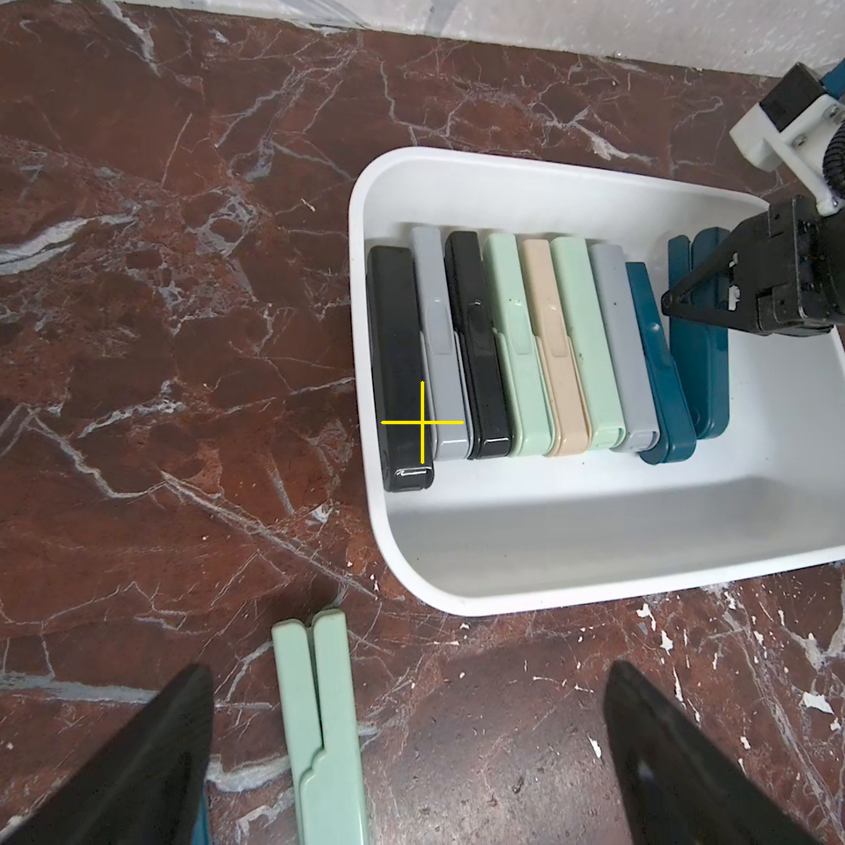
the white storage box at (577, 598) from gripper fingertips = 16.8cm
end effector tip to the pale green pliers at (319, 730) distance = 17.6cm
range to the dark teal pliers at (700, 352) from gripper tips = 33.9cm
